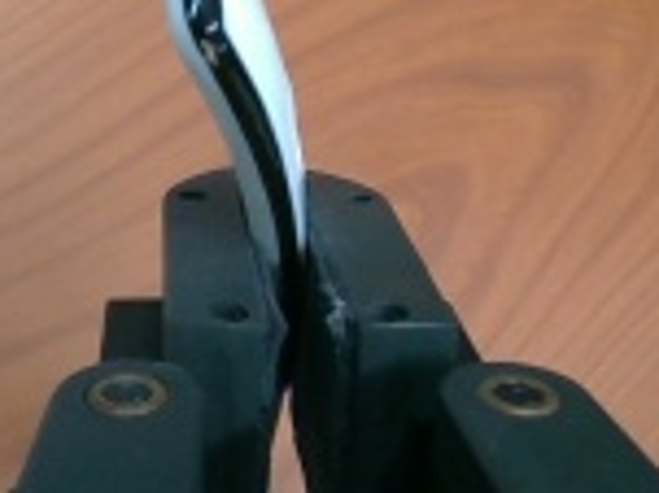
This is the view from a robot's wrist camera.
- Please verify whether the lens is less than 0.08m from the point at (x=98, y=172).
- no
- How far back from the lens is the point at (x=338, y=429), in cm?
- 8.5cm
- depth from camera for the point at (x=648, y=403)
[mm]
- 228mm
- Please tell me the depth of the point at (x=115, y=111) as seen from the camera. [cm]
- 18.7cm
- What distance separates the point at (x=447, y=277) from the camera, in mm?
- 212mm
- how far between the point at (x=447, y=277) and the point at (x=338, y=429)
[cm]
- 12.9cm
